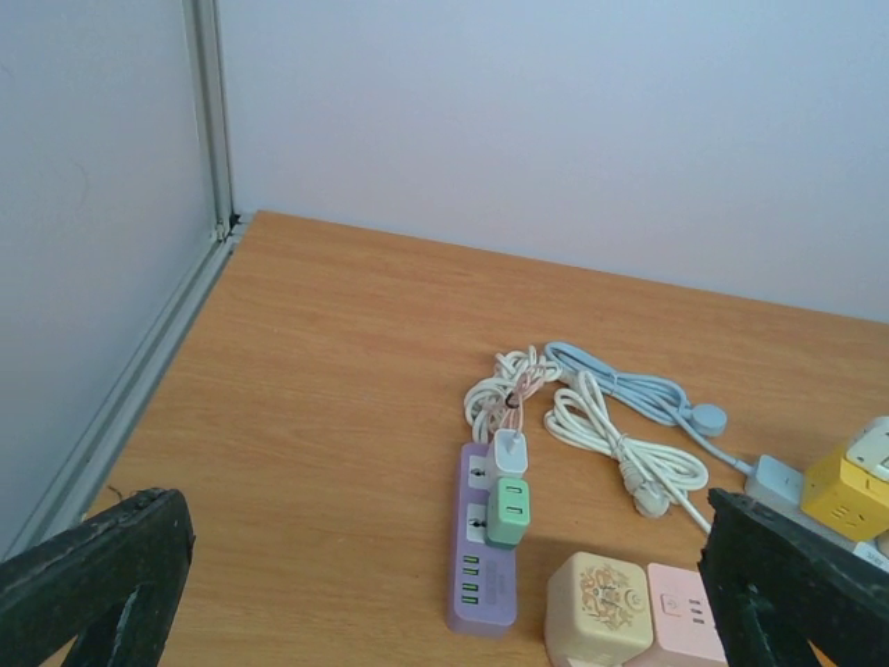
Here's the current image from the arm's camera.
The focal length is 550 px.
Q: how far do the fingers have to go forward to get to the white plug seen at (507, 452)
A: Estimated 11.8 inches.
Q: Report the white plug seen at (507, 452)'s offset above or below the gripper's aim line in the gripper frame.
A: Go 8.8 inches down.
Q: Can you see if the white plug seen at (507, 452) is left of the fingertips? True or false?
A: false
